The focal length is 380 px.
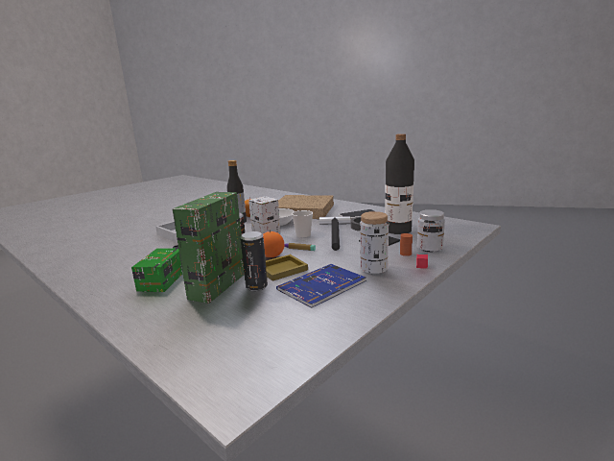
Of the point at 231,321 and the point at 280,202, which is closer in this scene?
the point at 231,321

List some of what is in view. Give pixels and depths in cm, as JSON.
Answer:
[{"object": "can", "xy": [253, 260], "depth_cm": 87.3}, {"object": "tray", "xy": [284, 267], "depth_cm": 101.8}, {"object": "cup", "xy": [302, 223], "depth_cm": 122.6}, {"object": "box", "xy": [157, 270], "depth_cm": 90.2}]

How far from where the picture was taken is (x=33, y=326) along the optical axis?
196.9 cm

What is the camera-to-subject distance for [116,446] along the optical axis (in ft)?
4.055

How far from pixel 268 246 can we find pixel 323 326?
36.9cm

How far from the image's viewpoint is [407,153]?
116.7 cm

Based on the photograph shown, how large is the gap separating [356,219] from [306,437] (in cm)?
73.8

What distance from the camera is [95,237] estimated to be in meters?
1.349

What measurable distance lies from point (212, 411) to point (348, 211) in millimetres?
1064

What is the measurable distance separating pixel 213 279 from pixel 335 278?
28.8 centimetres

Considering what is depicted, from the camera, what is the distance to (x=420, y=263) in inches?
38.47

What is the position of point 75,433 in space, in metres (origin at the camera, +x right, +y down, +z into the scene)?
(-0.785, 0.688, 1.292)

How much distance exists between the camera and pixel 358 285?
90.4 centimetres

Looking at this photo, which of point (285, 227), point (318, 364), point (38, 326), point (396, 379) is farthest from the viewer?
point (38, 326)

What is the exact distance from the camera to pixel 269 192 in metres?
1.915

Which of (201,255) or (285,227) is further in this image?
(285,227)

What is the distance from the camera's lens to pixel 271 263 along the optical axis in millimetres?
1035

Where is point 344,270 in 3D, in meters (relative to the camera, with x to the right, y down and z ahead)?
(0.096, 0.101, 0.968)
